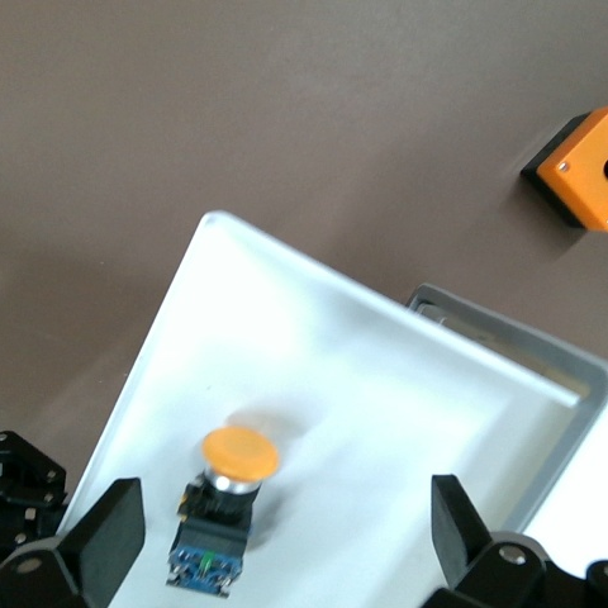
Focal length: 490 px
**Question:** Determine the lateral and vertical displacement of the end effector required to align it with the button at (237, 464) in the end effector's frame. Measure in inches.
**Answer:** Left 1.1 in, then down 0.9 in.

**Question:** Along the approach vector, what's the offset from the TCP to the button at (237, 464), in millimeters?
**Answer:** 67 mm.

